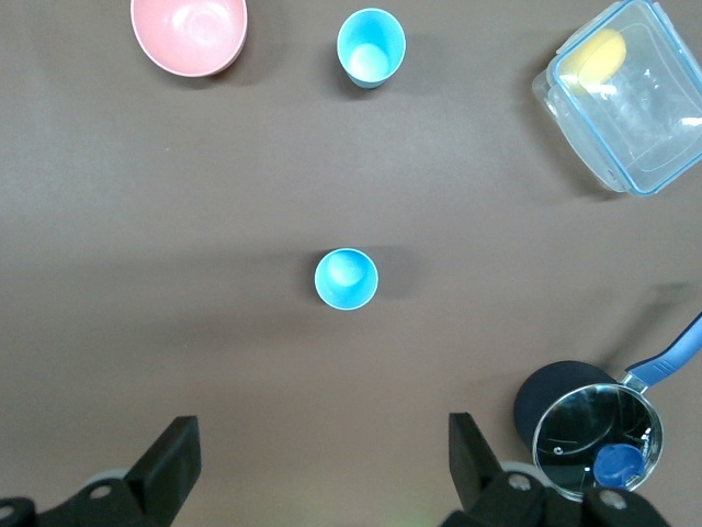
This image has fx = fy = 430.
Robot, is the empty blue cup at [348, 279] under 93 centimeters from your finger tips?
Yep
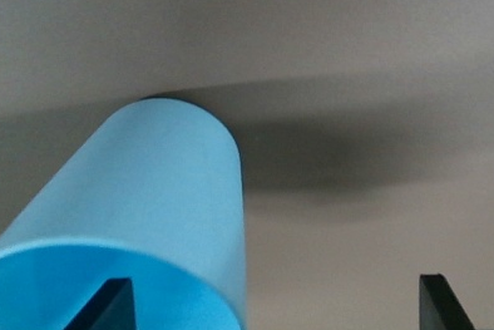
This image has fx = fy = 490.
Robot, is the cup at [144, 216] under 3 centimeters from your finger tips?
Nope
